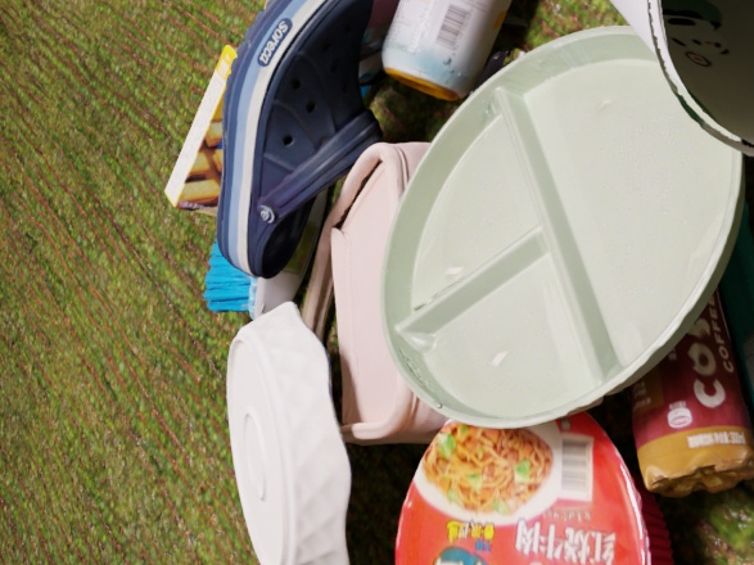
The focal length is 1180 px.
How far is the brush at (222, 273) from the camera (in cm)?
93.5
